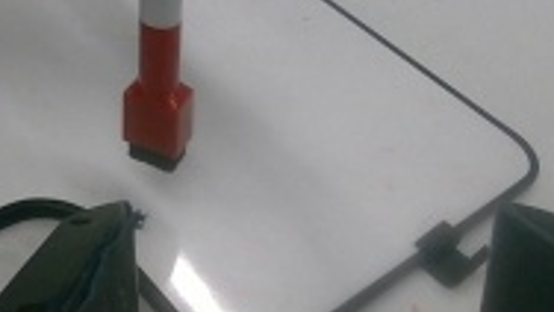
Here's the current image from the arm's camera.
Point 313,157 further away than point 502,278? (Y/N)
Y
Camera distance of point 254,251? Reply in plain English.
The depth is 19.0 cm.
From this vantage point, how far off is point 355,228? Reply in plain English.
About 20.4 cm.
Out of point 534,136 and point 304,231, which one is the farther away? Reply in plain English.
The more distant is point 534,136.
What's the camera's distance to point 92,278? Reply in plain English.
About 7.9 cm.
how far away is point 254,251 from point 355,228
Reply in plain English.
I get 3.5 cm.
